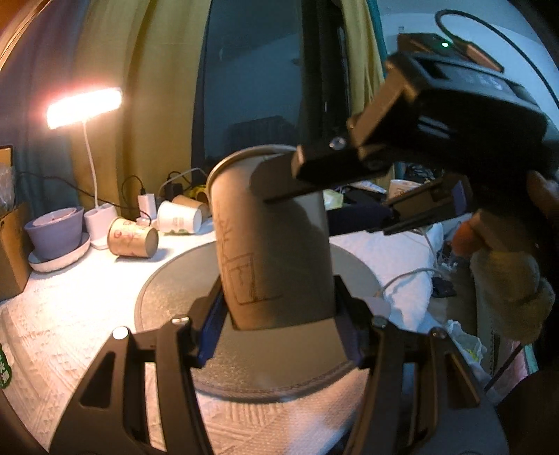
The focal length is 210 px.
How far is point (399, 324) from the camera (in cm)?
18.1
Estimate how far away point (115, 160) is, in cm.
38.1
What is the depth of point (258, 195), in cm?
8.9
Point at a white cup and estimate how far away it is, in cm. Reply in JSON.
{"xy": [175, 218], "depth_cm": 40.2}
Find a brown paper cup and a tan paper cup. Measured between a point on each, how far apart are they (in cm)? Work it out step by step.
Brown paper cup: pixel (126, 239), depth ≈ 29.5 cm
Tan paper cup: pixel (274, 263), depth ≈ 8.6 cm
Offset across the image ≈ 25.4 cm
Depth offset = 29.5 - 8.6 = 20.9 cm
Straight-line distance = √(offset across the image² + depth offset²) = √(25.4² + 20.9²) = 32.9 cm
